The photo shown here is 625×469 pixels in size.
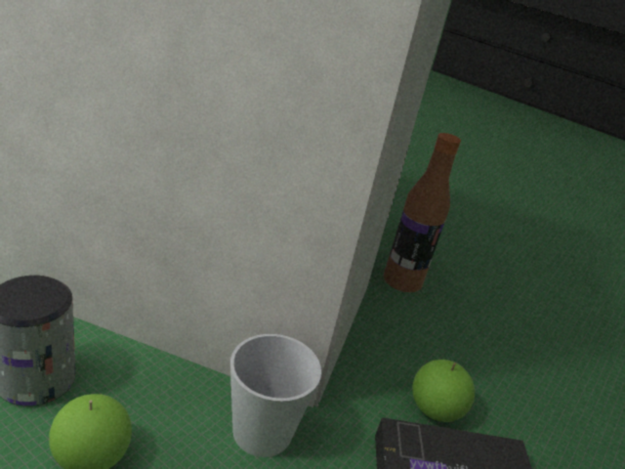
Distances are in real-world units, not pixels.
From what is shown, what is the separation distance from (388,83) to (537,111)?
58.89 inches

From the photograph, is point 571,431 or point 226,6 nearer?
point 226,6

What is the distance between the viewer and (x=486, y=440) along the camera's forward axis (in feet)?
1.982

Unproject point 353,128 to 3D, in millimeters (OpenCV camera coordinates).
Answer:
(33, -86, 476)

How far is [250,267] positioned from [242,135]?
13.5 cm

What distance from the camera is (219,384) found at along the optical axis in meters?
0.640

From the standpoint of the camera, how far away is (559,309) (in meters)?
0.888

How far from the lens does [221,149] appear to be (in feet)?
1.716

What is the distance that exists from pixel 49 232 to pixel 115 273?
0.085 meters

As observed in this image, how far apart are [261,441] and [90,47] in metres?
0.391

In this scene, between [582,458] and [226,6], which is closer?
[226,6]

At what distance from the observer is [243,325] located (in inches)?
24.10

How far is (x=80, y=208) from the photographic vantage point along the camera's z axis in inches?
23.85

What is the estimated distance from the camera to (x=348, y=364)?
2.305ft

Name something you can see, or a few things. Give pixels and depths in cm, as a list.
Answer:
- can (35, 340): 52.8 cm
- cup (271, 377): 60.2 cm
- bottle (422, 220): 79.1 cm

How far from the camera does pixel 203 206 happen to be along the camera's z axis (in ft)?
1.829

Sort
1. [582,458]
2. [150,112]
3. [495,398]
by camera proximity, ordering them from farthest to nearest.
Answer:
[495,398]
[582,458]
[150,112]

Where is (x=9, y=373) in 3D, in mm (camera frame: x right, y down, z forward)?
(-282, 129, 545)
